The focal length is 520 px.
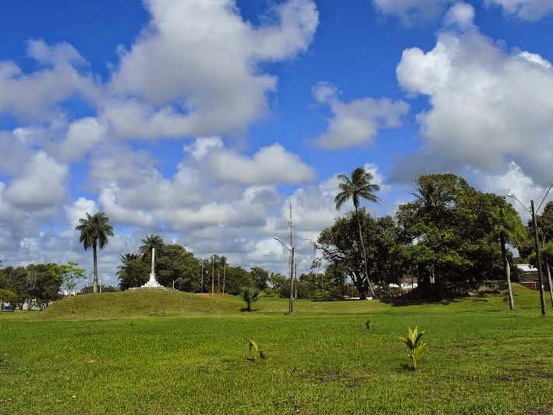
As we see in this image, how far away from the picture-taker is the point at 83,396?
11.0 metres

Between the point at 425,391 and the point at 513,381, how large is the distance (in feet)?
7.29

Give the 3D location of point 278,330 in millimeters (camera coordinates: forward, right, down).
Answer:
(27533, 126, 6468)

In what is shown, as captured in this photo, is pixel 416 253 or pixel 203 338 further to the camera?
pixel 416 253

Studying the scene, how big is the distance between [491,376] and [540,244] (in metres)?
52.7

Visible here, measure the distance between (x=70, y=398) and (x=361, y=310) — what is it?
167ft

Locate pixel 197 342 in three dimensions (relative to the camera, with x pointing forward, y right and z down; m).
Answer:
(21.80, -3.27, 5.59)

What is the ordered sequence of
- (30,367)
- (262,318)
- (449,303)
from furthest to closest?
(449,303) > (262,318) > (30,367)

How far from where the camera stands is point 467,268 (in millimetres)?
65497

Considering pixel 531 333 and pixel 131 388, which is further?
pixel 531 333

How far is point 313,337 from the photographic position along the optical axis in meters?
22.8

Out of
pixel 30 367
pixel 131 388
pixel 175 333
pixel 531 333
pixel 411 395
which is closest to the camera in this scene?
pixel 411 395

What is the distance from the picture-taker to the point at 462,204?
205 feet

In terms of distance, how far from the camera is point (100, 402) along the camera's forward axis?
1028 cm

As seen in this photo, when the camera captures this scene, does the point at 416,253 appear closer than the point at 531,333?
No

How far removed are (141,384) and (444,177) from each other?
190ft

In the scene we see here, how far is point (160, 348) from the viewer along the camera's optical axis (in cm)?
1969

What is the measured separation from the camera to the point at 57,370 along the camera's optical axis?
1476 centimetres

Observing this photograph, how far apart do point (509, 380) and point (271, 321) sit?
1126 inches

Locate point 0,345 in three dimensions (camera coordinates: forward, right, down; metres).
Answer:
(21.86, -11.42, 5.73)

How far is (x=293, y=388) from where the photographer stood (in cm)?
1104

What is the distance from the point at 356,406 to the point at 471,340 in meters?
11.8

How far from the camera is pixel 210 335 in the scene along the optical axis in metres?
24.8
